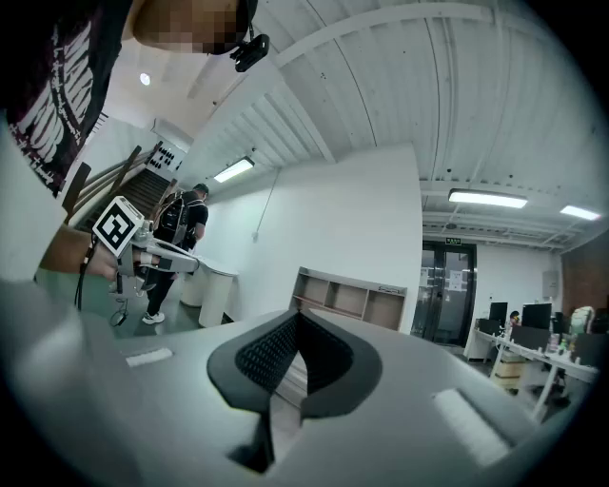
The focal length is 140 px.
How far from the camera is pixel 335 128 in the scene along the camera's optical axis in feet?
4.64

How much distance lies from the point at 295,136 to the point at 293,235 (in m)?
1.32

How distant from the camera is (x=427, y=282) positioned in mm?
2627

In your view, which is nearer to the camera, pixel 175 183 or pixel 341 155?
pixel 341 155

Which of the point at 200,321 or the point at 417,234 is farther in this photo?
the point at 200,321

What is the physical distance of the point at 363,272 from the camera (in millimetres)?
1094

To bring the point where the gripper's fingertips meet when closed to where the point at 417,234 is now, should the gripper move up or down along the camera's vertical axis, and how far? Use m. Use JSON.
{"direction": "up", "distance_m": 0.096}

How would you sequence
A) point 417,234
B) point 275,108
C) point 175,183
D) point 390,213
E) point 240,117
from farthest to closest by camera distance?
point 175,183 → point 240,117 → point 275,108 → point 390,213 → point 417,234

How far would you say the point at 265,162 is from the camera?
2305 millimetres

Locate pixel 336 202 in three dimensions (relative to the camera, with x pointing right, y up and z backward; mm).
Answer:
(353, 400, -1471)

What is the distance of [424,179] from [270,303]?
2.65 m

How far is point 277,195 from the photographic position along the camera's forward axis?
2095mm

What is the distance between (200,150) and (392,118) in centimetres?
300.7

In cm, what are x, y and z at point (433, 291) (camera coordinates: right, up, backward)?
(294.4, -116.8, -247.7)

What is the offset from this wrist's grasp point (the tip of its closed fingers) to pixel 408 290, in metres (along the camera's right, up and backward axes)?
(0.767, -0.312, -0.759)

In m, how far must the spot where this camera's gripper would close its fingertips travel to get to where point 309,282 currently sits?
1.26

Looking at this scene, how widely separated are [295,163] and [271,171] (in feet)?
1.79

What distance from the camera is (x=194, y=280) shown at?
177.6 centimetres

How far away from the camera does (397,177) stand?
1181mm

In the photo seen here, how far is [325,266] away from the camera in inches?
50.85

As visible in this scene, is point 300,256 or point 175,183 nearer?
point 300,256

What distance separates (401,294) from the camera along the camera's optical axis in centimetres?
81.0

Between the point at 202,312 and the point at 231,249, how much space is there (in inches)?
44.39

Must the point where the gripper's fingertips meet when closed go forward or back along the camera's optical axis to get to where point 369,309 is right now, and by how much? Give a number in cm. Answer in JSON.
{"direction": "forward", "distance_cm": 86.3}

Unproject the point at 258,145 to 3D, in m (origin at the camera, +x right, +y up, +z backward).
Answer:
(-0.689, 1.469, -1.935)

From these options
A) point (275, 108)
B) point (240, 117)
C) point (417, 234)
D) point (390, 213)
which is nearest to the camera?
point (417, 234)

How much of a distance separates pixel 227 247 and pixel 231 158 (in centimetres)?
167.5
